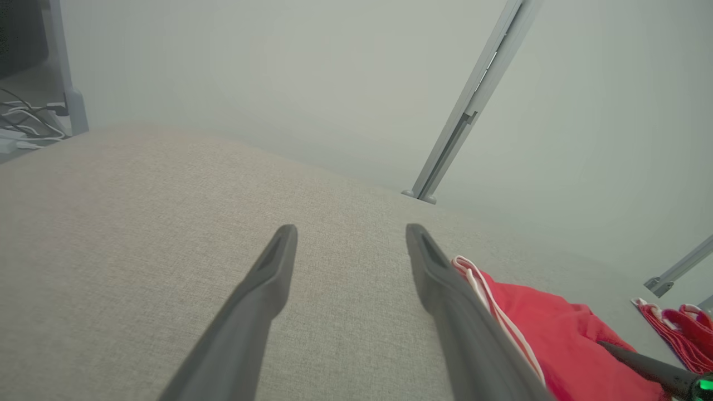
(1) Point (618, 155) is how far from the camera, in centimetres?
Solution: about 69.8cm
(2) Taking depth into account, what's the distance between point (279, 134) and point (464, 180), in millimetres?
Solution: about 520mm
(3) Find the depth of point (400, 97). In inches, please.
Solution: about 25.4in
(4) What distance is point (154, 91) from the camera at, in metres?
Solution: about 0.635m
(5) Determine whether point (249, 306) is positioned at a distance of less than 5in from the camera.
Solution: yes
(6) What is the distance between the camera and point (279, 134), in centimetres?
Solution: about 69.7cm
